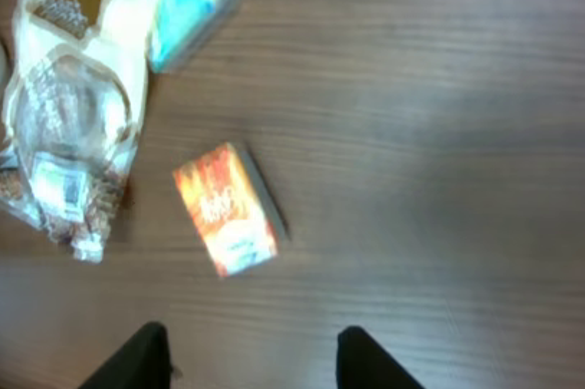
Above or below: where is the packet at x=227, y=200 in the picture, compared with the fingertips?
Above.
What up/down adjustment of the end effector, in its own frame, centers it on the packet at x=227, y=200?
Down: 6.9 centimeters.
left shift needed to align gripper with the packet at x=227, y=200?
Yep.
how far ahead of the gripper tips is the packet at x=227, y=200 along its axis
Roughly 20.0 centimeters.
